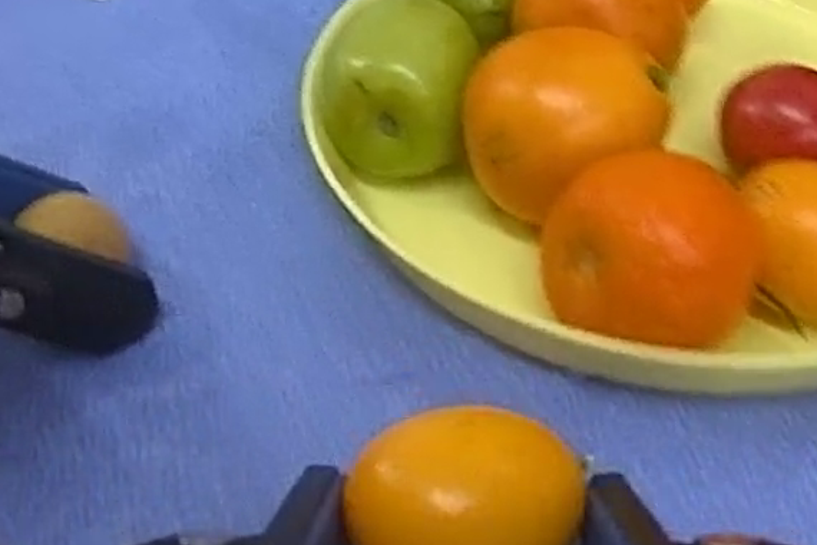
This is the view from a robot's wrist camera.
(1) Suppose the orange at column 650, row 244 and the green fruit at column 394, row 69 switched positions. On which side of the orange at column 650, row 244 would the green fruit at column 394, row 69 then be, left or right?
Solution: right
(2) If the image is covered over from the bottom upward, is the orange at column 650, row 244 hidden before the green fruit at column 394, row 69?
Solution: yes
